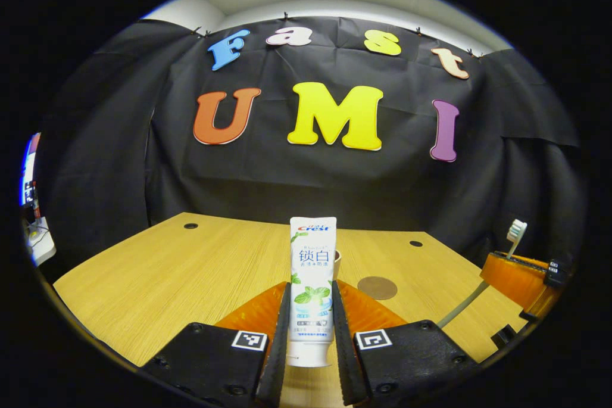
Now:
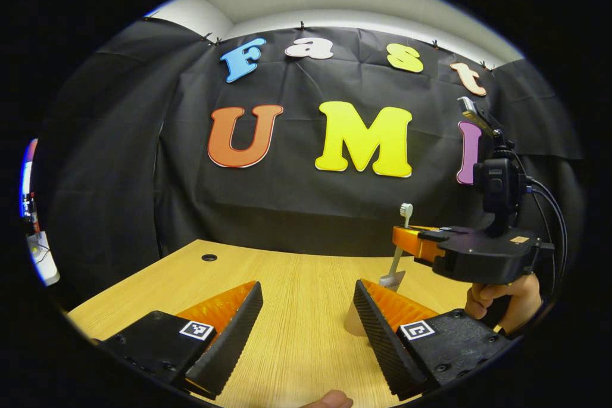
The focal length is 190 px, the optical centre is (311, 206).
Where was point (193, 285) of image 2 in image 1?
[173, 245]
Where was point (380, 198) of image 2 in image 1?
[349, 169]
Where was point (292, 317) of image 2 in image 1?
[251, 270]
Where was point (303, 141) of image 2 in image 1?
[278, 119]
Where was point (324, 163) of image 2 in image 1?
[296, 137]
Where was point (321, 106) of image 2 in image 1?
[295, 87]
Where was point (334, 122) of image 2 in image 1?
[306, 101]
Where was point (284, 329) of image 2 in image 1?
[241, 279]
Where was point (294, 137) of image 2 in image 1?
[270, 116]
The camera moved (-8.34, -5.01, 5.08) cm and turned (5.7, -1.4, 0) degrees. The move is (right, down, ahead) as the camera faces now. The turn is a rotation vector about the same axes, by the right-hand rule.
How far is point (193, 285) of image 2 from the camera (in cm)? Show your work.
Same point in image 1: (173, 245)
Lens distortion: too large to triangulate
Depth by eye: about 34.2 cm
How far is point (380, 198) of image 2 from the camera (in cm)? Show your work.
Same point in image 1: (349, 169)
Lens distortion: too large to triangulate
Depth by eye: about 62.6 cm
